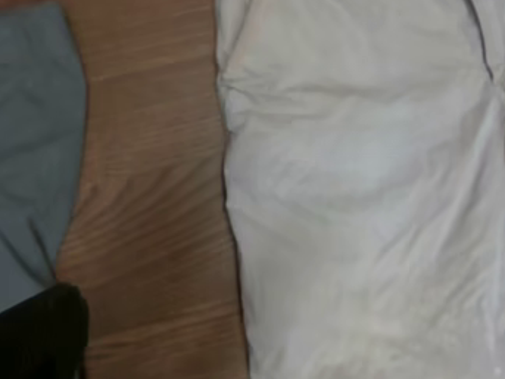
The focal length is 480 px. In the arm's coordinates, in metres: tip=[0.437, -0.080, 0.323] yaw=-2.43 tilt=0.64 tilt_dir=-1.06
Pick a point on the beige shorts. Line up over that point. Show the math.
Beige shorts: pixel (496, 111)
Spot straight below the gripper: (260, 241)
Offset right in the image ≈ 0.225 m
Offset up in the image ≈ 0.126 m
Image right, in the arm's axes = (cos(yaw), sin(yaw)) = (cos(-2.43), sin(-2.43)) = (-0.757, -0.653)
Image up, in the arm's axes = (-sin(yaw), cos(yaw)) = (0.653, -0.757)
Move = offset right · image right + offset up · image up = 0.225 · (-0.757, -0.653) + 0.126 · (0.653, -0.757) = (-0.088, -0.242) m
Target = tip + move = (0.437, -0.080) + (-0.088, -0.242) = (0.349, -0.322) m
Distance to move = √((-0.088)² + (-0.242)²) = 0.258 m
Lined up to begin with (within 0.02 m)? 0.258 ≥ 0.02, so no
